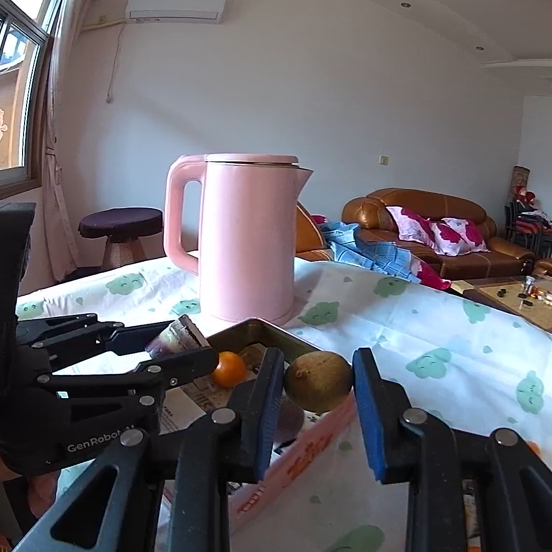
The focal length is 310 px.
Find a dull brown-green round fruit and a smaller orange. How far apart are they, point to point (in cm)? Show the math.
Dull brown-green round fruit: at (318, 379), depth ≈ 10.9 cm
Smaller orange: at (229, 372), depth ≈ 28.0 cm
Offset in the image plane ≈ 10.0 cm
Depth offset = 28.0 - 10.9 = 17.1 cm
Straight-line distance = √(offset in the image plane² + depth offset²) = √(10.0² + 17.1²) = 19.8 cm
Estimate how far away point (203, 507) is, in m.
0.05
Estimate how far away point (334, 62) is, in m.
2.29
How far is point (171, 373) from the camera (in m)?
0.15
